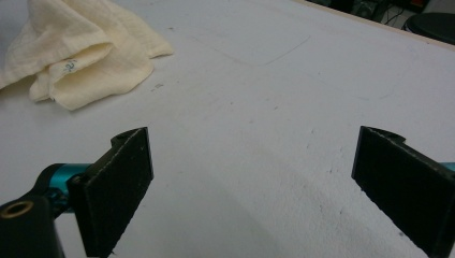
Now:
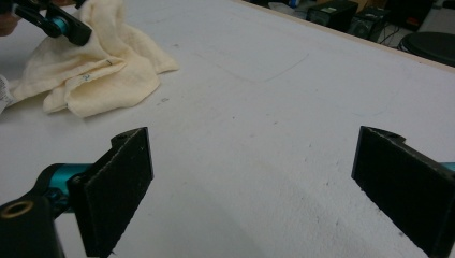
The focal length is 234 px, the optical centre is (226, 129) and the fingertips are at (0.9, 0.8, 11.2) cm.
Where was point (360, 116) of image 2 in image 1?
[364, 100]
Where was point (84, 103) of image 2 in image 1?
[72, 95]
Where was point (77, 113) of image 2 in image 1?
[67, 106]
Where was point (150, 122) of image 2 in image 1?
[145, 109]
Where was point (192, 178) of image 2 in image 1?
[189, 167]
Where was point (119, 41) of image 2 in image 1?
[109, 23]
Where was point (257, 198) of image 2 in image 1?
[256, 187]
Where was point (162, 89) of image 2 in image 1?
[156, 74]
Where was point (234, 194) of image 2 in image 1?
[233, 183]
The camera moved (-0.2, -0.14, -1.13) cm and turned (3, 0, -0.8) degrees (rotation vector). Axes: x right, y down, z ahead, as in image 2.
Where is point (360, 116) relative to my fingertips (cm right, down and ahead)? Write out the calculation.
In image 1: (364, 100)
Lens distortion: small
Without the rotation = (364, 100) rotated by (-3, 0, 0.8) degrees = (364, 114)
Disparity in x = 364 - 360 = 4 px, too small to triangulate
Depth by eye ≈ 25.7 cm
Right of the camera = (x - centre x) * depth / focal length = (360 - 226) * 25.7 / 234 = 14.7 cm
Down from the camera = (y - centre y) * depth / focal length = (116 - 129) * 25.7 / 234 = -1.4 cm
From the fingertips = (right, down, depth) - fingertips = (14.7, -1.4, 25.7) - (0.9, 0.8, 11.2) = (13.8, -2.2, 14.5) cm
Between the fingers? no
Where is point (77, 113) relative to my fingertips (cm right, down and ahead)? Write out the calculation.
In image 1: (67, 106)
Lens distortion: small
Without the rotation = (67, 106) rotated by (-3, 0, 0.8) degrees = (68, 116)
Disparity in x = 68 - 77 = -9 px, too small to triangulate
Depth by eye ≈ 22.9 cm
Right of the camera = (x - centre x) * depth / focal length = (77 - 226) * 22.9 / 234 = -14.6 cm
Down from the camera = (y - centre y) * depth / focal length = (113 - 129) * 22.9 / 234 = -1.6 cm
From the fingertips = (right, down, depth) - fingertips = (-14.6, -1.6, 22.9) - (0.9, 0.8, 11.2) = (-15.5, -2.4, 11.7) cm
Between the fingers? no
